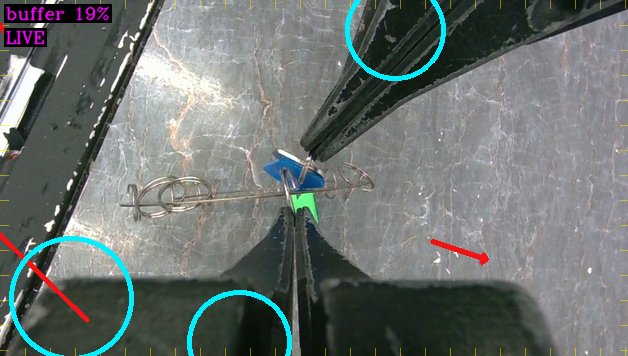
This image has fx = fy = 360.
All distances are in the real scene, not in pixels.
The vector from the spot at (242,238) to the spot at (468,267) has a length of 24.4 centimeters.
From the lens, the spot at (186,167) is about 29.1 centimeters away.
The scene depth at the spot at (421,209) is 36.9 centimeters.
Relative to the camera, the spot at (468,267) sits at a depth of 38.8 centimeters.
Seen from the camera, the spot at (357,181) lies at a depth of 34.4 centimeters.
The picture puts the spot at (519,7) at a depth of 7.4 centimeters.
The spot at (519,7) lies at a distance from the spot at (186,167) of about 26.4 centimeters.
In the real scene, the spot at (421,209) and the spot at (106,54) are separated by 31.7 centimeters, point to point.
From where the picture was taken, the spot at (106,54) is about 27.1 centimeters away.
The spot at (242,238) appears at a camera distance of 30.6 centimeters.
